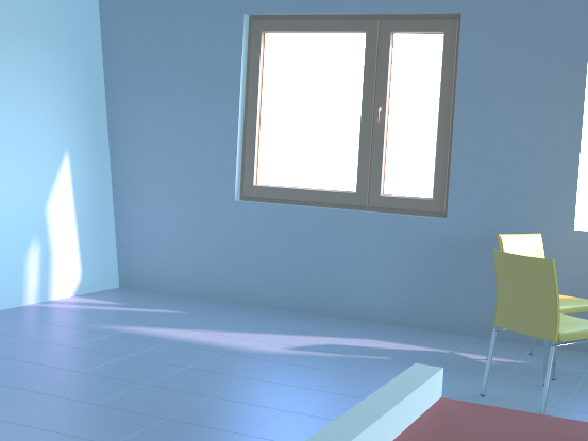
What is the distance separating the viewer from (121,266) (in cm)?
686

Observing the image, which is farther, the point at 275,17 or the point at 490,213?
the point at 275,17

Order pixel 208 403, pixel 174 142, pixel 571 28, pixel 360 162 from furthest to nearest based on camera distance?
pixel 174 142 > pixel 360 162 > pixel 571 28 > pixel 208 403

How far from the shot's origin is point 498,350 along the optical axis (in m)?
5.52

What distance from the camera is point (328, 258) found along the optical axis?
20.4ft

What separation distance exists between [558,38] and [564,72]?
20 cm

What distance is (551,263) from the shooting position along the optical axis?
13.6 ft

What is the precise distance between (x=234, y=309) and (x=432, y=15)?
229 cm

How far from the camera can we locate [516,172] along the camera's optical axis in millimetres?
5703

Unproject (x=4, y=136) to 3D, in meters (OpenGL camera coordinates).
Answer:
(-1.80, 0.52, -5.81)

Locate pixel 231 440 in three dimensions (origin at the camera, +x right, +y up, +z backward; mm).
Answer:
(-241, -843, -3608)

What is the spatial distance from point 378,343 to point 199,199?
1.79 m

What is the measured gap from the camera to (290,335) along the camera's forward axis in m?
5.58

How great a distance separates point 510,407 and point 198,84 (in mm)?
3283

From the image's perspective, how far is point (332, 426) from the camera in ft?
4.02

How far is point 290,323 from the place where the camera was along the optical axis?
5.93 m

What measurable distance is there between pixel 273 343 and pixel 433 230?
1.31m

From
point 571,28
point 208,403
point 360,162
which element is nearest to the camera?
point 208,403

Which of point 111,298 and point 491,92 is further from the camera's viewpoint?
point 111,298

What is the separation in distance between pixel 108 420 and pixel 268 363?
4.11 ft

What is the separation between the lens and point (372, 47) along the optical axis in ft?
19.9

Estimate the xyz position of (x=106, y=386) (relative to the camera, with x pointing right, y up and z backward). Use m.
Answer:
(-0.85, -0.75, -4.25)

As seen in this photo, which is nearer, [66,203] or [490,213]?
[490,213]
